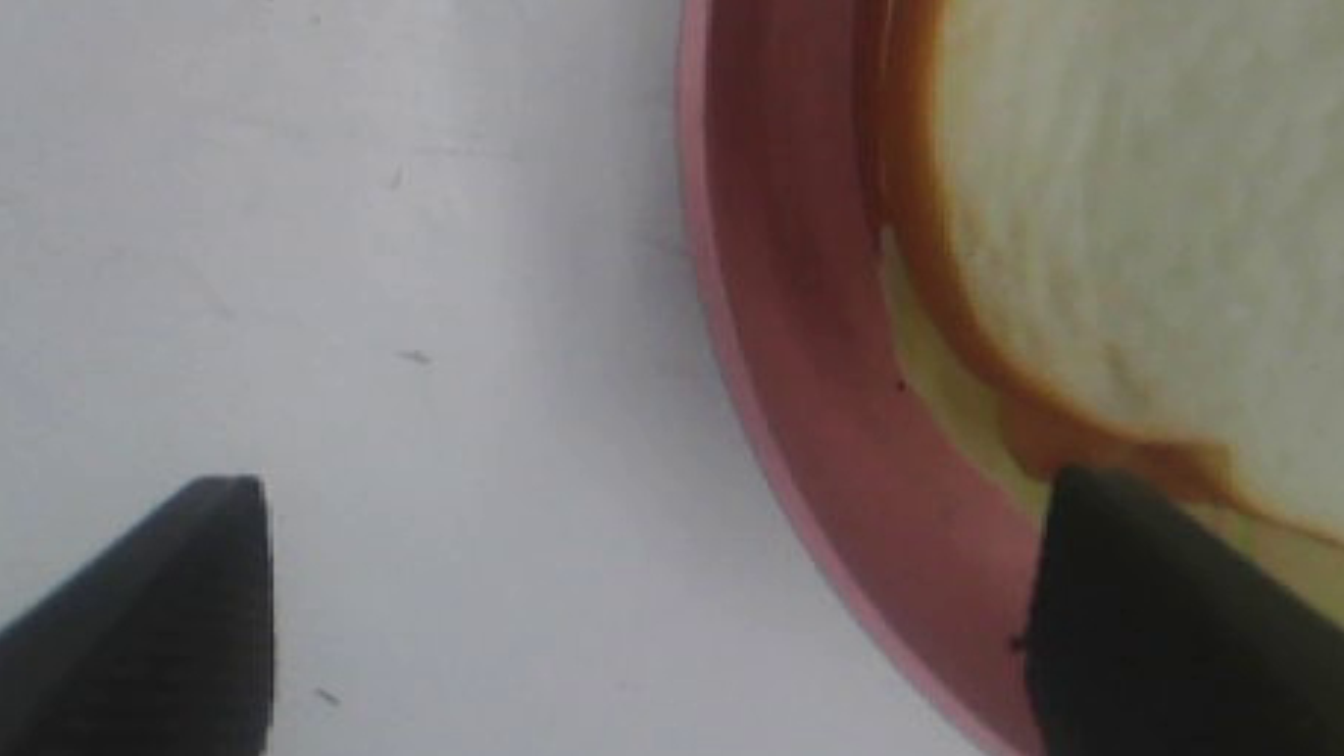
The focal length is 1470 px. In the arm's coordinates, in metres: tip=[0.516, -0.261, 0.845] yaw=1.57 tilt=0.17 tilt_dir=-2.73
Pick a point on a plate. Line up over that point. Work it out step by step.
Plate: at (780, 286)
Where the gripper would land: (679, 276)
Error right in the image ≈ 0.014 m
Error up in the image ≈ 0.003 m
Image right, in the arm's axes = (cos(yaw), sin(yaw)) = (cos(1.57), sin(1.57)) = (0.001, 1.000)
Image up, in the arm's axes = (-sin(yaw), cos(yaw)) = (-1.000, 0.001)
Move = error right · image right + error up · image up = 0.014 · (0.001, 1.000) + 0.003 · (-1.000, 0.001) = (-0.003, 0.014) m
Goal = tip + move = (0.516, -0.261) + (-0.003, 0.014) = (0.513, -0.247) m
Length of the move = √((-0.003)² + 0.014²) = 0.014 m
Already lined up (within 0.02 m)? 0.014 < 0.02, so yes
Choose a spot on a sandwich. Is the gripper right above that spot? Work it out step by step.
Sandwich: at (1298, 51)
Where the gripper would land: (679, 276)
Error right in the image ≈ 0.064 m
Error up in the image ≈ 0.040 m
Image right, in the arm's axes = (cos(yaw), sin(yaw)) = (cos(1.57), sin(1.57)) = (0.001, 1.000)
Image up, in the arm's axes = (-sin(yaw), cos(yaw)) = (-1.000, 0.001)
Move = error right · image right + error up · image up = 0.064 · (0.001, 1.000) + 0.040 · (-1.000, 0.001) = (-0.040, 0.064) m
Goal = tip + move = (0.516, -0.261) + (-0.040, 0.064) = (0.476, -0.197) m
Length of the move = √((-0.040)² + 0.064²) = 0.075 m
Lined up (within 0.02 m)? 0.075 ≥ 0.02, so no
